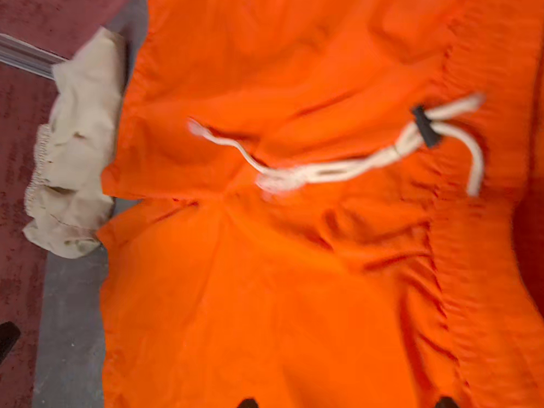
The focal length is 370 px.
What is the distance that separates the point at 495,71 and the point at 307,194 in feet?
0.480

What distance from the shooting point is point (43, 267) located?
79.5cm

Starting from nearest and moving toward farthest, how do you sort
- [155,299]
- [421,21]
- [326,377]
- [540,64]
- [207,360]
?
[540,64] < [421,21] < [326,377] < [207,360] < [155,299]

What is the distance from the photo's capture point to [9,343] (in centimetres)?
38.3

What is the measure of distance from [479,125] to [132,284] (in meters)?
0.413

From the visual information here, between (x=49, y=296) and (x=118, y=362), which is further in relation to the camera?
(x=49, y=296)

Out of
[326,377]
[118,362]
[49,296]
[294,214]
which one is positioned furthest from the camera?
[49,296]

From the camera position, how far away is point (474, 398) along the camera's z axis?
0.545 ft

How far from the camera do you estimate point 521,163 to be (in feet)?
0.547

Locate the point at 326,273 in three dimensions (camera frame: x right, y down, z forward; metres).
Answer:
(0.041, 0.047, 0.262)

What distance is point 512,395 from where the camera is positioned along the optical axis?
0.153m

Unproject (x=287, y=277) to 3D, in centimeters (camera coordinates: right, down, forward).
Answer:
(1.5, 5.4, 29.0)

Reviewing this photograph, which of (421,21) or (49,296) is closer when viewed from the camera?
(421,21)

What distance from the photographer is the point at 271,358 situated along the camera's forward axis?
29.2cm

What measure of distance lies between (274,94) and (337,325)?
176 mm

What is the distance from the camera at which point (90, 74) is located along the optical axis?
0.578 metres

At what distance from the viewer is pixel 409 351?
187 millimetres

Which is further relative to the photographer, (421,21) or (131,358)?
(131,358)

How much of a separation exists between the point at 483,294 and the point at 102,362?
49.8 cm

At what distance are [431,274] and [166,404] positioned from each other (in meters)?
0.318

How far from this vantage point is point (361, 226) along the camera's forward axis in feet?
0.735

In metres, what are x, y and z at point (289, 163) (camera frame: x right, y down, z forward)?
(0.015, -0.028, 0.280)

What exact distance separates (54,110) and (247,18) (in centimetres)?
41.5
